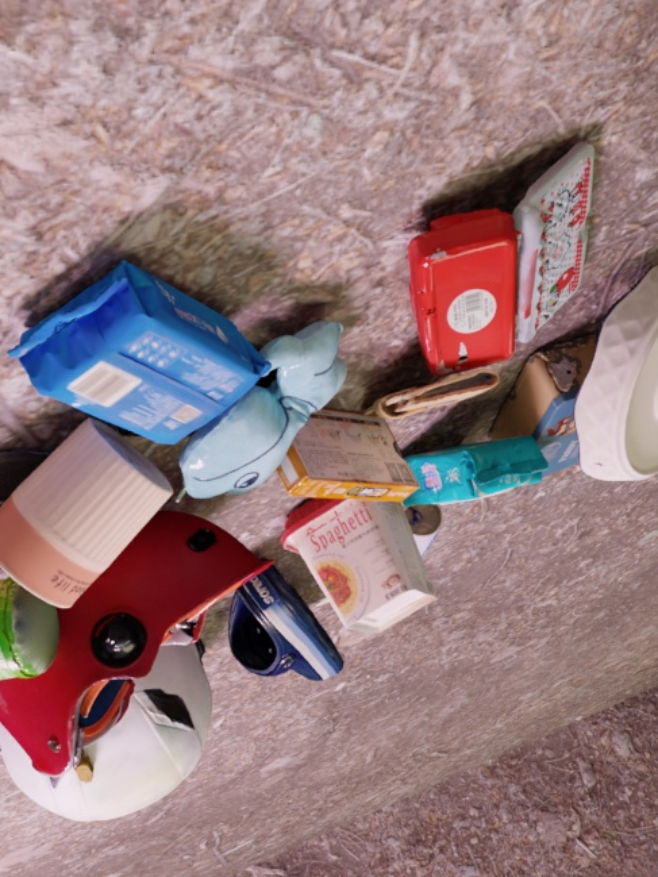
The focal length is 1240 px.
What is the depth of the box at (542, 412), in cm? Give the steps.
Opposite edges: (563, 342), (544, 476)
Actual span ≈ 13.0 cm
Span in the image = √((563 − 544)² + (476 − 342)²) = 135 px
Distance = focal length × actual span ÷ span in the image = 1240 × 13.0 ÷ 135 = 119.4 cm
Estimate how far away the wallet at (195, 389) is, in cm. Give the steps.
Opposite edges: (101, 362), (266, 374)
Actual span ≈ 11.9 cm
Span in the image = √((266 − 101)² + (374 − 362)²) = 165 px
Distance = focal length × actual span ÷ span in the image = 1240 × 11.9 ÷ 165 = 89.4 cm
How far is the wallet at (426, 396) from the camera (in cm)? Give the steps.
Opposite edges: (370, 415), (499, 374)
Actual span ≈ 11.1 cm
Span in the image = √((499 − 370)² + (415 − 374)²) = 135 px
Distance = focal length × actual span ÷ span in the image = 1240 × 11.1 ÷ 135 = 102.0 cm
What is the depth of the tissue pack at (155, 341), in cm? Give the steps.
Opposite edges: (9, 353), (270, 371)
Actual span ≈ 16.3 cm
Span in the image = √((270 − 9)² + (371 − 353)²) = 262 px
Distance = focal length × actual span ÷ span in the image = 1240 × 16.3 ÷ 262 = 77.1 cm
